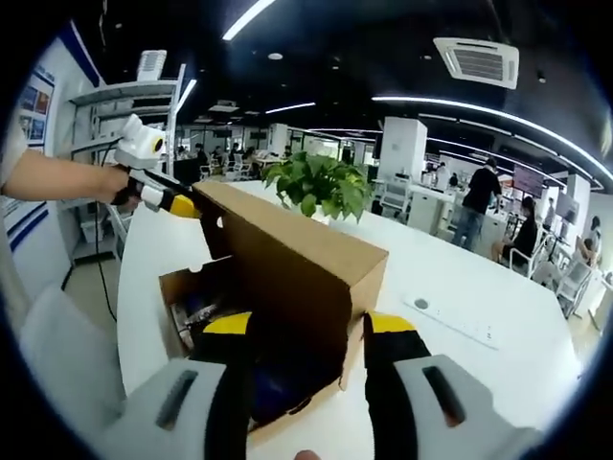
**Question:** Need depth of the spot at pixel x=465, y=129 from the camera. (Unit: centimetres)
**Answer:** 377.8 cm

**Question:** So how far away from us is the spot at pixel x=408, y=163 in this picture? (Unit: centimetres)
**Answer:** 468.7 cm

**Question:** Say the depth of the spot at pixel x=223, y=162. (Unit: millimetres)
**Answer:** 5565 mm

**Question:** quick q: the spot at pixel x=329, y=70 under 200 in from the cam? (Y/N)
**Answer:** Y

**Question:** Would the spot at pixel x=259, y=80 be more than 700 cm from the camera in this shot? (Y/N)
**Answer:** N

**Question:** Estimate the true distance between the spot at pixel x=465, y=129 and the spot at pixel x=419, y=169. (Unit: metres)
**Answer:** 1.924 m

